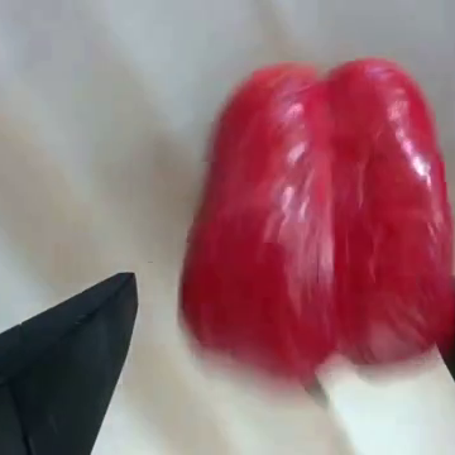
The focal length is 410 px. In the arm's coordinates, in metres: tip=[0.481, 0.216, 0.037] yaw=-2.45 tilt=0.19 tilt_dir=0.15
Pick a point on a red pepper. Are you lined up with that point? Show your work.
Red pepper: pixel (317, 278)
Spot straight below the gripper: (292, 296)
Offset right in the picture ~ 0.006 m
Offset up in the picture ~ 0.014 m
Picture right, in the arm's axes = (cos(yaw), sin(yaw)) = (cos(-2.45), sin(-2.45)) = (-0.770, -0.638)
Picture up, in the arm's axes = (-sin(yaw), cos(yaw)) = (0.638, -0.770)
Move = offset right * picture right + offset up * picture up = 0.006 * (-0.770, -0.638) + 0.014 * (0.638, -0.770) = (0.004, -0.015) m
Goal = tip + move = (0.481, 0.216) + (0.004, -0.015) = (0.485, 0.201) m
Distance to move = sqrt(0.004**2 + (-0.015)**2) = 0.016 m
Lined up (within 0.02 m)? 0.016 < 0.02, so yes
